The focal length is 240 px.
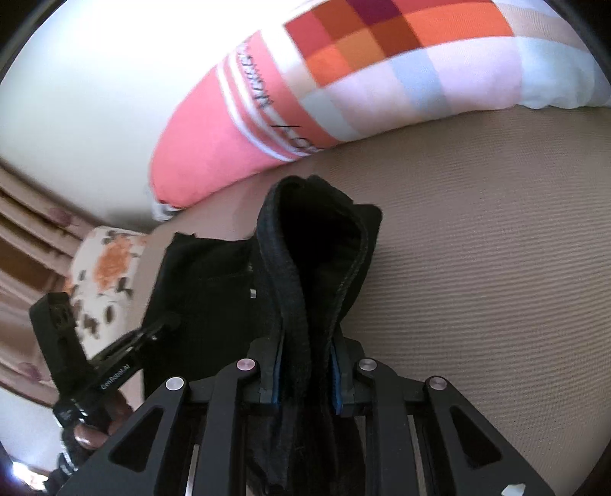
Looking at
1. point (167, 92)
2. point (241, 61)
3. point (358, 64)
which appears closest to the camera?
point (358, 64)

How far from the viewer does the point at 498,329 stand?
99 mm

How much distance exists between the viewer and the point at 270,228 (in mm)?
91

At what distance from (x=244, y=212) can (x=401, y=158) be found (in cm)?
19.8

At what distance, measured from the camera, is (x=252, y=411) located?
66 mm

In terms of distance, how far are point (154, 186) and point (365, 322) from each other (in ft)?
1.48

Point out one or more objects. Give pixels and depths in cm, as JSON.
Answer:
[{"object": "thick stitched waistband", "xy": [294, 267], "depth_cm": 8.8}, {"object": "floral pillow", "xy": [111, 263], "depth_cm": 53.8}]

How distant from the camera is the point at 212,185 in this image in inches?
13.46

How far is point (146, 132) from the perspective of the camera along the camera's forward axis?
0.34 metres

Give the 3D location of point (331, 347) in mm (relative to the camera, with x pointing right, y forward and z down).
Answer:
(11, 88, 35)

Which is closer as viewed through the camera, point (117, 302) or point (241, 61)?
point (241, 61)

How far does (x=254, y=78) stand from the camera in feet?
0.57

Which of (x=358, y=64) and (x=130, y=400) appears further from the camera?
(x=130, y=400)

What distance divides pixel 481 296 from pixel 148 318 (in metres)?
0.29

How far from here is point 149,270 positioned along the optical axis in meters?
0.47

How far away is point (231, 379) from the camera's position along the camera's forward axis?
0.228ft

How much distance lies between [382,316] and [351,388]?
3.42 inches

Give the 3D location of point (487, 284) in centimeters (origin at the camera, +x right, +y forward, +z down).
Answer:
(11.3, 11.2, 1.5)
